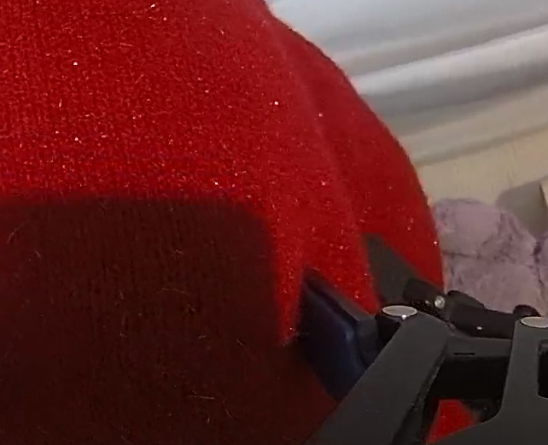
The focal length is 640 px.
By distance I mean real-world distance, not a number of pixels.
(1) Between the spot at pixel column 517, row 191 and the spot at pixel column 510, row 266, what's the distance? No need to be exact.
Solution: 13 cm.
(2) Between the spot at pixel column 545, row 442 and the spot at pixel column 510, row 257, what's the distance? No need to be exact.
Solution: 60 cm.
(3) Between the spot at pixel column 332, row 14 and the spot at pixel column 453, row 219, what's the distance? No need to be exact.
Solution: 24 cm.
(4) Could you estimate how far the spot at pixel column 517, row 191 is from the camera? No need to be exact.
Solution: 72 cm.
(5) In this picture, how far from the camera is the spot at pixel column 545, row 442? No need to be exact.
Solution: 7 cm.
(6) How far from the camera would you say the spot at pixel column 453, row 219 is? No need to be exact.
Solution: 61 cm.
